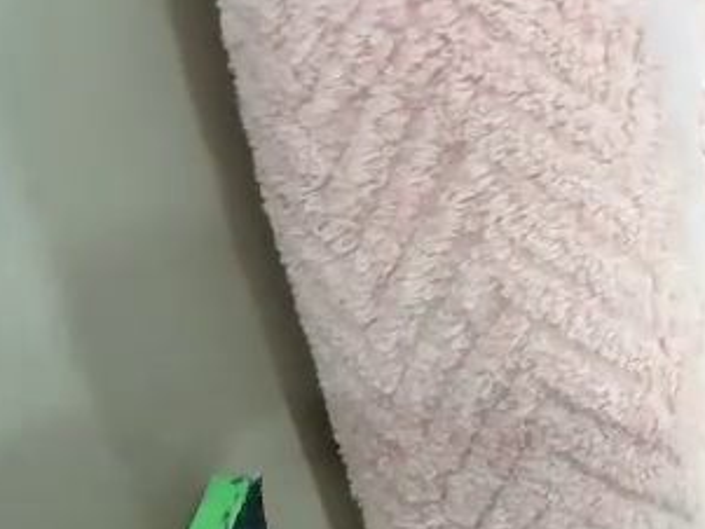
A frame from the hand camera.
distant one of the point at (228,232), the towel at (511,218) ... the point at (228,232)
distant one of the point at (33,153), the point at (204,52) ... the point at (204,52)
range the point at (397,26) to the towel at (511,218) ... 37 mm
the point at (546,392) distance from viewpoint ... 146 mm
the point at (530,153) camera depth ... 138 mm
estimated depth of the point at (397,26) ... 132 mm
